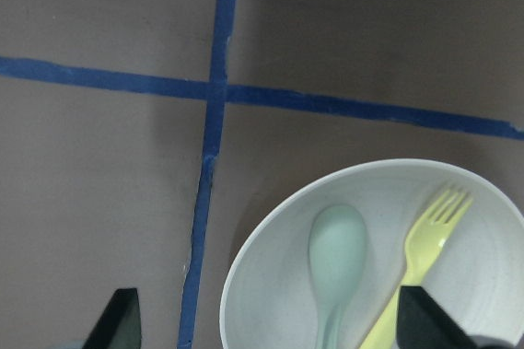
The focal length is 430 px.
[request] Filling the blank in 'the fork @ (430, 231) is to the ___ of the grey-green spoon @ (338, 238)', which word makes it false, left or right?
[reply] left
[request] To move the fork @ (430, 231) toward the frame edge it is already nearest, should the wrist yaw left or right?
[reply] left
